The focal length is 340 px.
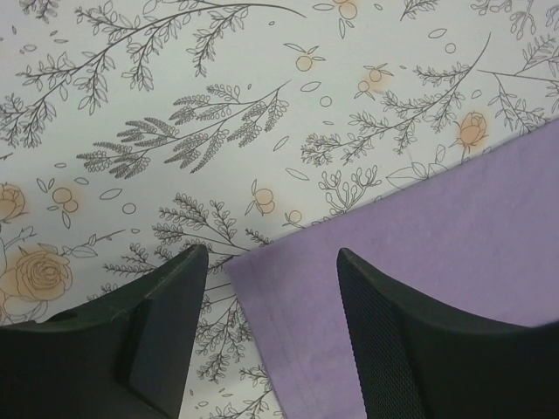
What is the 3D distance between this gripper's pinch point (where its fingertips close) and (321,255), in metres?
0.052

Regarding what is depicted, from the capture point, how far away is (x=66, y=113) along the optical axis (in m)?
0.164

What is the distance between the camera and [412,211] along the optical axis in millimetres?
198

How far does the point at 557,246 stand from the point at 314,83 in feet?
0.617

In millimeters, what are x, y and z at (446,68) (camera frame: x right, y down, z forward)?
(98, -82, 192)

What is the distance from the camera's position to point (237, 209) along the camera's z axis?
182mm

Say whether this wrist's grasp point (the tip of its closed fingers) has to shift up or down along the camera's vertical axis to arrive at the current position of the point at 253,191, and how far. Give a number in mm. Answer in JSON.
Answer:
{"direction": "up", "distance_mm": 29}

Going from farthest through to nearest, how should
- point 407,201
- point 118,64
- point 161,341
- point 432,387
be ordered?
point 407,201 → point 118,64 → point 161,341 → point 432,387

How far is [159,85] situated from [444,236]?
179 millimetres

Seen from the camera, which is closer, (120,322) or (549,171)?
(120,322)

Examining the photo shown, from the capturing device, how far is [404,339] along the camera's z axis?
7.1 cm

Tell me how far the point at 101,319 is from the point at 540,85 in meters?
0.255

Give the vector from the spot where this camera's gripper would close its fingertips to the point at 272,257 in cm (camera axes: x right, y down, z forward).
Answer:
(0.1, 0.7, 3.9)

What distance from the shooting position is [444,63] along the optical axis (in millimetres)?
191

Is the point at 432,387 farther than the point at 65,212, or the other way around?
the point at 65,212

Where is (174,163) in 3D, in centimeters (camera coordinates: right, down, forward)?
(-5.0, -2.5, 17.4)

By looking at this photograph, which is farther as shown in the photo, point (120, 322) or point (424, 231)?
point (424, 231)

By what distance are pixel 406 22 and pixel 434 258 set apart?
135 millimetres

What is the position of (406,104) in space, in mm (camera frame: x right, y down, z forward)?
(75, -61, 190)

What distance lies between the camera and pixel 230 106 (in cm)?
17.5

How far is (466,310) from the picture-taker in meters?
0.212

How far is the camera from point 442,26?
0.618 ft

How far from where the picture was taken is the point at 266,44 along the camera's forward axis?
17.5 centimetres

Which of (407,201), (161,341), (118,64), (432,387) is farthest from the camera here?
(407,201)

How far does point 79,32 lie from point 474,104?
214 millimetres

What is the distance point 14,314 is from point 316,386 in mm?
167

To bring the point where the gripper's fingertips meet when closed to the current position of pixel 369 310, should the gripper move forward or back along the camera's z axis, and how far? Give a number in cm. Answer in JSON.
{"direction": "back", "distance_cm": 5.3}
